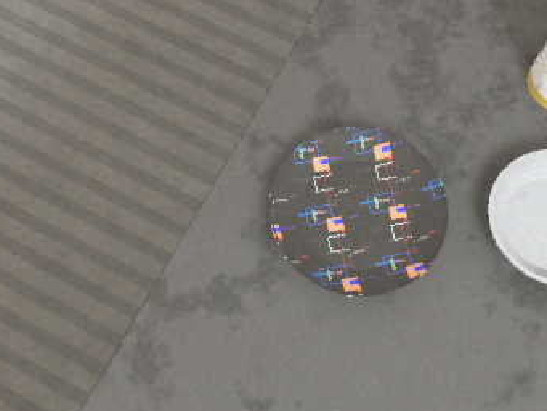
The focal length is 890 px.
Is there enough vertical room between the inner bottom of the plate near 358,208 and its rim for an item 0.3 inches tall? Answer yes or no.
Yes
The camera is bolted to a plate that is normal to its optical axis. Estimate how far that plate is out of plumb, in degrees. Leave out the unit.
72
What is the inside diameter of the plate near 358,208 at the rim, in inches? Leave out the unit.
6.3
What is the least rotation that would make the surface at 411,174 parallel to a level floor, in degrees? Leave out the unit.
24
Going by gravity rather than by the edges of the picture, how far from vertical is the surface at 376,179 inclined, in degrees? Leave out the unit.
90
